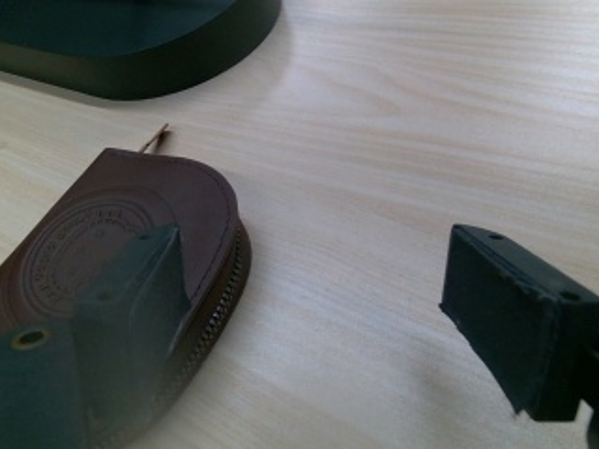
Checking: how far is the spot at 549,165 from my camera right now, in centimeters? Answer in a sentence. It's about 16.5 centimeters away.
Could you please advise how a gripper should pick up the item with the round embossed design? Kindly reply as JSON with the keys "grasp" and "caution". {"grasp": "close the jaws gently on opposite sides of its body", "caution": "avoid pulling on the zip or scratching the surface"}
How far from the spot at 551,221 is the brown leather zip pouch near 116,204, in centimeters? Answer in a sentence. I get 16.2 centimeters.
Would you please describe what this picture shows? A gripper's two dark jaws reach over a pale wood-grain surface, with a dark brown embossed pouch on the left and part of a dark, round-cornered object at the top left.
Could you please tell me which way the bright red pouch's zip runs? The pouch is dark brown, not red; its zip follows the curved edge.
Quick check: how far is the spot at 549,165 from the spot at 319,395, in centimeters? Tell me briefly. Around 12.6 centimeters.
